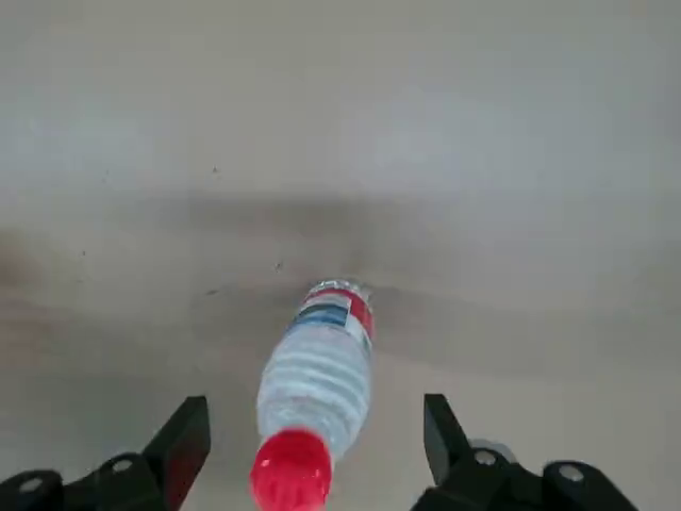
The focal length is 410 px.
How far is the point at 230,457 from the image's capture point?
41.2 cm

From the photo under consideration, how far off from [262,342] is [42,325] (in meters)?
0.226

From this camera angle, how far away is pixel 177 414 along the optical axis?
0.126 m

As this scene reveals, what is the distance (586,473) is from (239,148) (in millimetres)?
331

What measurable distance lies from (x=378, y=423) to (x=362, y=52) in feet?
1.070

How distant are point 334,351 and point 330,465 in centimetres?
6.6

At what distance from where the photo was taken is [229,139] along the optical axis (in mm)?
354

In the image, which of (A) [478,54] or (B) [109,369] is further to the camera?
(B) [109,369]

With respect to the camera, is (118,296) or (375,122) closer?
(375,122)

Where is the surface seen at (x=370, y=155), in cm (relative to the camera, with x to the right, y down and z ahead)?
(2.4, -8.4, 34.3)

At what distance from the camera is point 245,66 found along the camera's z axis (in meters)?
0.341

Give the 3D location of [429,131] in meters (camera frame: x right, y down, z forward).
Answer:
(0.071, -0.102, 0.334)

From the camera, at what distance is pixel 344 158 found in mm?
346

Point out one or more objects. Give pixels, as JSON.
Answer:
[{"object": "water bottle", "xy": [316, 373]}]

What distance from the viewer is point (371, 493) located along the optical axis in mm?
401

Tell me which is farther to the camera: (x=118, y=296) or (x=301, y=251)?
(x=118, y=296)

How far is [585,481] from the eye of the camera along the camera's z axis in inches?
3.47

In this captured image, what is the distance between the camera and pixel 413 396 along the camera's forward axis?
378 millimetres
